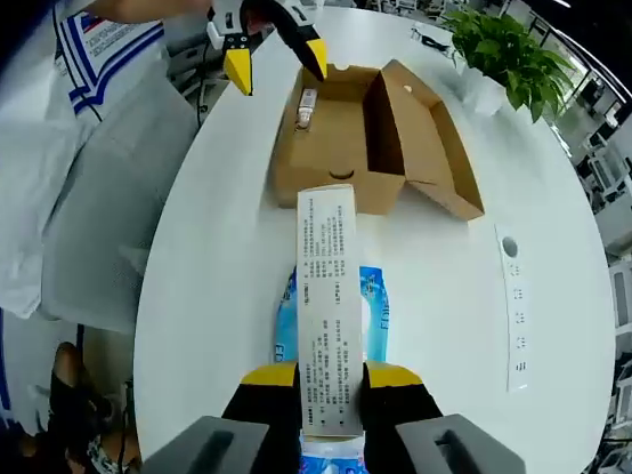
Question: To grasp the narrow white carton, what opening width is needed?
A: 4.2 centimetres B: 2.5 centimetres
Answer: B

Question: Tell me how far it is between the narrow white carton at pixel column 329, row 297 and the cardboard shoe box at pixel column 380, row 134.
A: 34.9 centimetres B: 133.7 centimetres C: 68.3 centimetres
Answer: A

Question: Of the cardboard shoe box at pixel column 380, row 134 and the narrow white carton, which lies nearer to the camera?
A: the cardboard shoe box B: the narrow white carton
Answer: B

